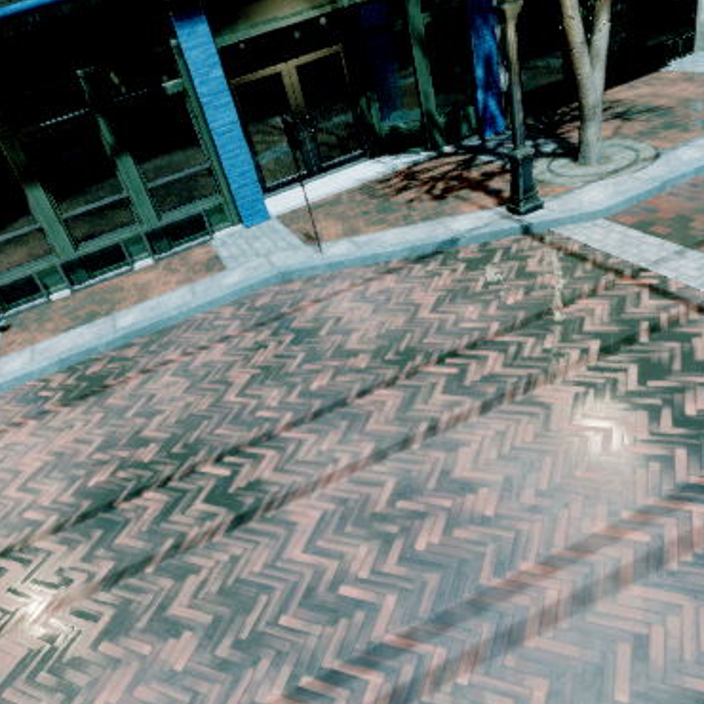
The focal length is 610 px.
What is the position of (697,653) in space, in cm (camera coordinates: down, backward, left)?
(171, -349, -195)

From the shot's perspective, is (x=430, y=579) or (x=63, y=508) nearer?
(x=430, y=579)

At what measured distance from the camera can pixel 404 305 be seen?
300 inches

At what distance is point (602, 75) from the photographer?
9.06m

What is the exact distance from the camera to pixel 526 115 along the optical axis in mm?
12637

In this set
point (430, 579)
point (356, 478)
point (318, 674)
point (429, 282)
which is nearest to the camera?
point (318, 674)

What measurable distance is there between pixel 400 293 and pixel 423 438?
2841 millimetres

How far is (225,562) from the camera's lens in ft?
15.8

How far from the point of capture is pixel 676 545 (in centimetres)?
408

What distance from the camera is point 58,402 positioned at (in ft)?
25.1

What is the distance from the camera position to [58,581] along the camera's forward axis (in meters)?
5.06

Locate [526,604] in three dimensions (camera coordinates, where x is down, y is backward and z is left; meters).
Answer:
(1.64, -3.96, -1.12)

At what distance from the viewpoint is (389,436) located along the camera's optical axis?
564cm

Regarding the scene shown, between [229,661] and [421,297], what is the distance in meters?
4.86

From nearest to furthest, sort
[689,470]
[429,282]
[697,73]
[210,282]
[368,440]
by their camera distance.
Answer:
[689,470], [368,440], [429,282], [210,282], [697,73]

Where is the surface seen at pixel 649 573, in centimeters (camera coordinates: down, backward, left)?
(143, -395, -190)

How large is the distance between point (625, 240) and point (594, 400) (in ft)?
10.2

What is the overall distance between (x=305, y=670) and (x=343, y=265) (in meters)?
6.02

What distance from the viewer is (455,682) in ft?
11.9

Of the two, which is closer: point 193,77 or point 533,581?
point 533,581

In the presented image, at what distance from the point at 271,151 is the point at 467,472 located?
8.77 meters

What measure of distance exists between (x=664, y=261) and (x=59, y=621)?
23.1 feet

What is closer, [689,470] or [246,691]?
[246,691]
